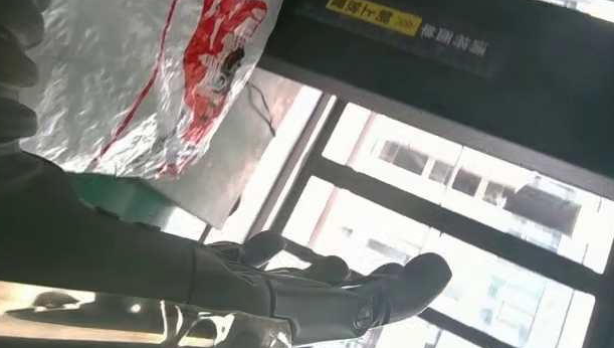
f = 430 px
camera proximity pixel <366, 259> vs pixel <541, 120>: pixel <541, 120>
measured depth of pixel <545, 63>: 33.2 cm
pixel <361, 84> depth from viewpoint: 37.0 cm
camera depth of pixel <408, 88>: 35.7 cm
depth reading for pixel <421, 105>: 35.0 cm
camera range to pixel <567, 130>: 31.5 cm
